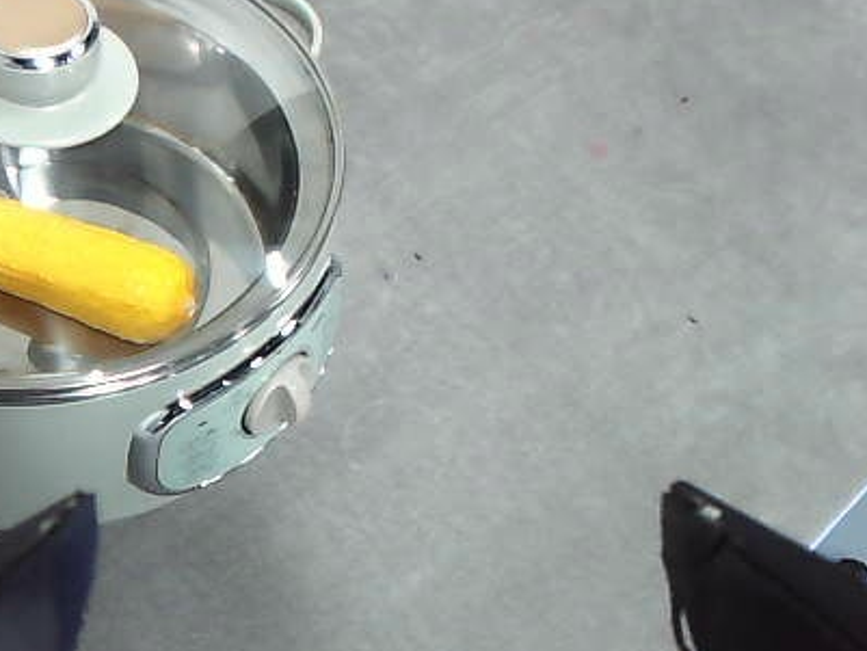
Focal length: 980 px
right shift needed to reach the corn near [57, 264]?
No
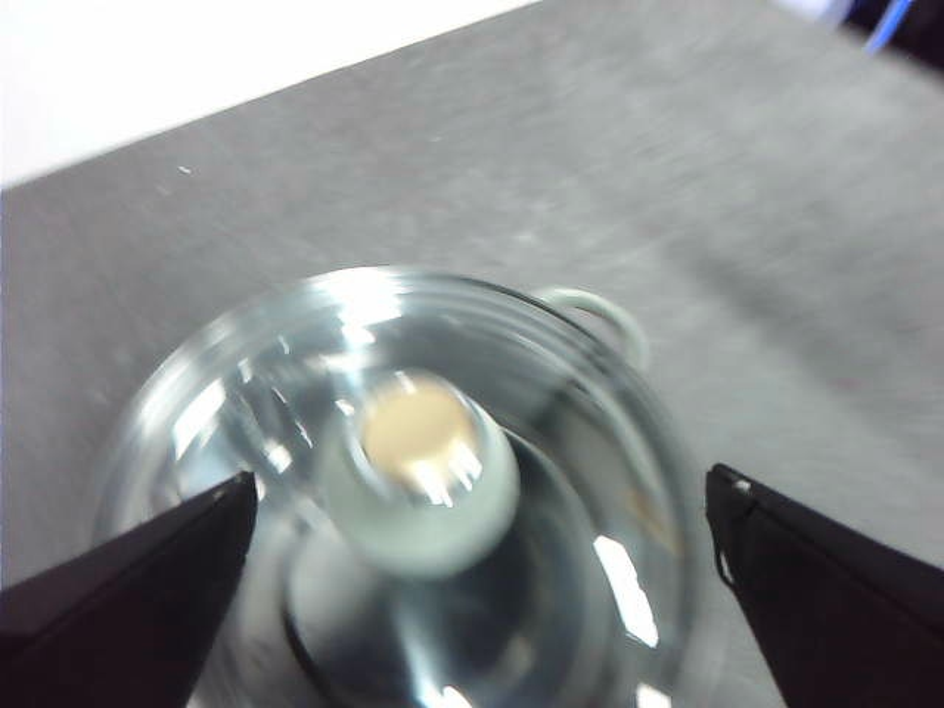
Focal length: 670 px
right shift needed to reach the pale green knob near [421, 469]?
No
